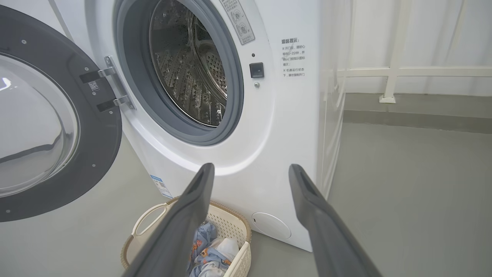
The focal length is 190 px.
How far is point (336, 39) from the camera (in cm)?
29.4
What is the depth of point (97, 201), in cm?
85.3
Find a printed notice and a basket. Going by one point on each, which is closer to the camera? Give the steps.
Printed notice: at (293, 64), depth ≈ 24.6 cm
Basket: at (231, 223), depth ≈ 51.1 cm
Depths: 24.6 < 51.1
Closer: printed notice
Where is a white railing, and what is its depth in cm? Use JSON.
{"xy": [392, 71], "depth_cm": 90.7}
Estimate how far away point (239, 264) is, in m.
0.381
